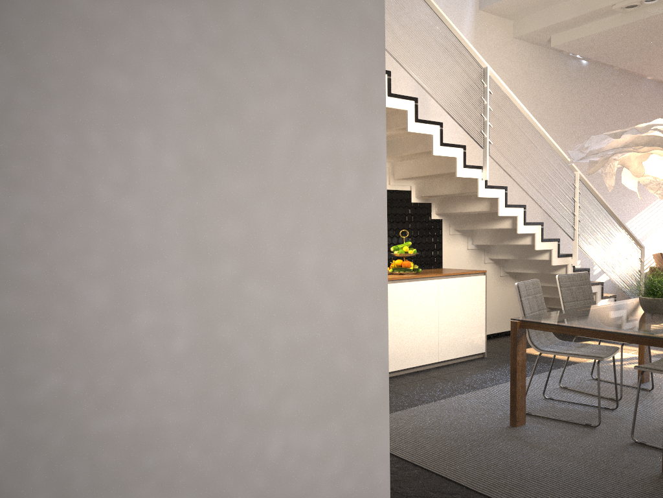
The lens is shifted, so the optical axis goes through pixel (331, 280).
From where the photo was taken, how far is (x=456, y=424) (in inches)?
150

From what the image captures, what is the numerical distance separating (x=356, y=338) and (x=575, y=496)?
2.81 metres

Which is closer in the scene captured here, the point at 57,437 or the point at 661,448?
the point at 57,437

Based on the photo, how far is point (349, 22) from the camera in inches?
14.6

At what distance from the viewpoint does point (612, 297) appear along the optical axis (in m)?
6.71

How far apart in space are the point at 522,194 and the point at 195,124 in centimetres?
722

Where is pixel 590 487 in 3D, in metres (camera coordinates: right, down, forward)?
(1.28, 1.02, 2.84)

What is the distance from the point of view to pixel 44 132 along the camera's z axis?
27 cm

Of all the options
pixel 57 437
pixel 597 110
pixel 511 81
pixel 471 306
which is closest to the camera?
pixel 57 437

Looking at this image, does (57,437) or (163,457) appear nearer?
(57,437)

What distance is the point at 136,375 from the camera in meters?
0.30

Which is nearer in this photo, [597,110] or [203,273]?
[203,273]

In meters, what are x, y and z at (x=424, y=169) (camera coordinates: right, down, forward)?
(0.88, -1.05, 5.42)

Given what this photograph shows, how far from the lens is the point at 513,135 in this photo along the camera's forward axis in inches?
212

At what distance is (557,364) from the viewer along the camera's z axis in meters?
5.47

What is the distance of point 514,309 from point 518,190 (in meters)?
1.46

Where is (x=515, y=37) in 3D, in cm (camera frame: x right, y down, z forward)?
(216, -286, 675)

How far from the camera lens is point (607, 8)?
591cm

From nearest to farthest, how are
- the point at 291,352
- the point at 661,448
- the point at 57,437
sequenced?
the point at 57,437 → the point at 291,352 → the point at 661,448

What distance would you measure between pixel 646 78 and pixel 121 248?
10.2 metres

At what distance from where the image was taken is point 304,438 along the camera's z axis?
369 mm

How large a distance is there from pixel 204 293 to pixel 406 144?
5.06 m

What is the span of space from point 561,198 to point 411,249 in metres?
1.75
